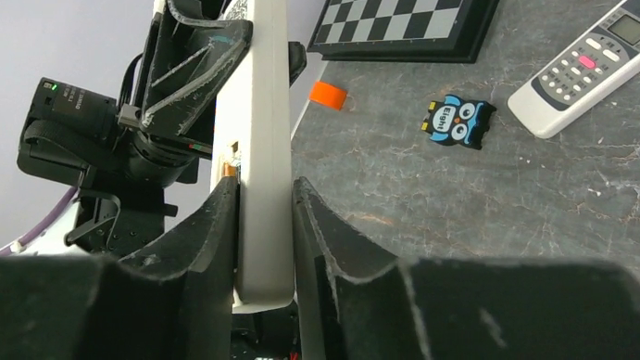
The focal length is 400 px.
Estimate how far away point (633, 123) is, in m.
0.307
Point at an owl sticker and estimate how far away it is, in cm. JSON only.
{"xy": [456, 123], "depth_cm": 42.0}
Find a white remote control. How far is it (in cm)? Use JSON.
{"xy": [620, 45], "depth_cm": 31.7}
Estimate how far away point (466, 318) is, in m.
0.031
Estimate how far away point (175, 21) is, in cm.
24.4
